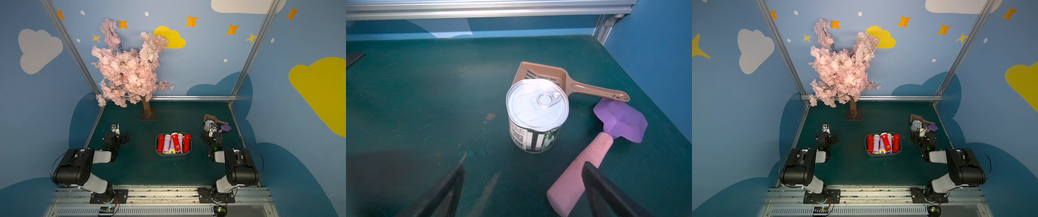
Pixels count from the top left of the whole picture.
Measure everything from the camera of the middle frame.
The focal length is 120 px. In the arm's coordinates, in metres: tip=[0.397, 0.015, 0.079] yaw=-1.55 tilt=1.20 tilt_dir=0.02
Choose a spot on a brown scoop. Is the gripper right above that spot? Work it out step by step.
Brown scoop: at (567, 81)
Where the gripper would land: (518, 190)
Error right in the picture ≈ 0.092 m
Error up in the picture ≈ 0.157 m
Picture right, in the arm's axes = (cos(yaw), sin(yaw)) = (cos(-1.55), sin(-1.55)) = (0.021, -1.000)
Picture up, in the arm's axes = (-sin(yaw), cos(yaw)) = (1.000, 0.021)
Move = error right × picture right + error up × picture up = 0.092 × (0.021, -1.000) + 0.157 × (1.000, 0.021) = (0.159, -0.089) m
Target = tip + move = (0.397, 0.015) + (0.159, -0.089) = (0.556, -0.074) m
Length of the move = √(0.159² + (-0.089)²) = 0.182 m
Lined up (within 0.02 m)? 0.182 ≥ 0.02, so no
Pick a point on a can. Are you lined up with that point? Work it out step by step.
Can: at (537, 116)
Where the gripper would land: (518, 190)
Error right in the picture ≈ 0.021 m
Error up in the picture ≈ 0.059 m
Picture right, in the arm's axes = (cos(yaw), sin(yaw)) = (cos(-1.55), sin(-1.55)) = (0.021, -1.000)
Picture up, in the arm's axes = (-sin(yaw), cos(yaw)) = (1.000, 0.021)
Move = error right × picture right + error up × picture up = 0.021 × (0.021, -1.000) + 0.059 × (1.000, 0.021) = (0.059, -0.020) m
Target = tip + move = (0.397, 0.015) + (0.059, -0.020) = (0.456, -0.005) m
Length of the move = √(0.059² + (-0.020)²) = 0.062 m
Lined up (within 0.02 m)? 0.062 ≥ 0.02, so no
